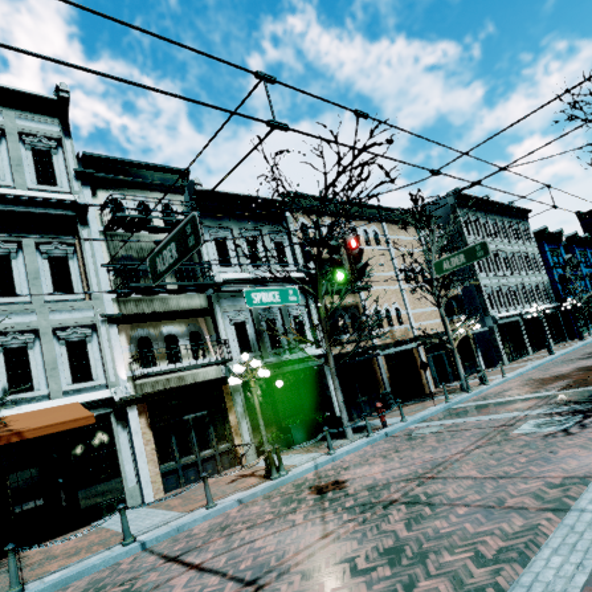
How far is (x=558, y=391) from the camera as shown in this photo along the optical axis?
1442 centimetres

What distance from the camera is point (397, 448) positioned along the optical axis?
39.7 ft

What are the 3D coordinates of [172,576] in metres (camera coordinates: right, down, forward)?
(-2.03, 4.66, 6.83)

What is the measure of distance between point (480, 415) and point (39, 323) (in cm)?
1439

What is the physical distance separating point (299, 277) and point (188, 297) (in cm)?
549

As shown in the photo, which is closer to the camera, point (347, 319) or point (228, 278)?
point (228, 278)

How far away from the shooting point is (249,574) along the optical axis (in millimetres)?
6109

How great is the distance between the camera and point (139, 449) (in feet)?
44.5

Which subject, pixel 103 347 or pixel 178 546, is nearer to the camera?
pixel 178 546

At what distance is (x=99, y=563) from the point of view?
823 centimetres

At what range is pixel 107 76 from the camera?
3.33 meters

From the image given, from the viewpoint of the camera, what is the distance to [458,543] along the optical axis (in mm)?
5280

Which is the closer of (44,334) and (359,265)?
(359,265)

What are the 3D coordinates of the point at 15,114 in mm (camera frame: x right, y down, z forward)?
(-9288, -5960, 14979)

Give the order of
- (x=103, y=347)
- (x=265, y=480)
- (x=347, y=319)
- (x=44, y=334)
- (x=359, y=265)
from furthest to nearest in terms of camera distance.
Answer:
(x=347, y=319) > (x=103, y=347) > (x=44, y=334) > (x=265, y=480) > (x=359, y=265)

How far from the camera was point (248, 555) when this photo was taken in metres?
6.86

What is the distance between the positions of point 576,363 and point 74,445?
894 inches

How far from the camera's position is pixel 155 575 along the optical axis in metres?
7.09

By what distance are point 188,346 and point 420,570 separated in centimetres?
1278

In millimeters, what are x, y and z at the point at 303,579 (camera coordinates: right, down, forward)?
(110, 3824, 5472)

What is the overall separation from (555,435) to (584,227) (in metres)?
58.5

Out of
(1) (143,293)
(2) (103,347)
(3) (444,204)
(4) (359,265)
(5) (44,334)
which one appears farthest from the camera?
(3) (444,204)

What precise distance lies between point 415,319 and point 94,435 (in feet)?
62.5
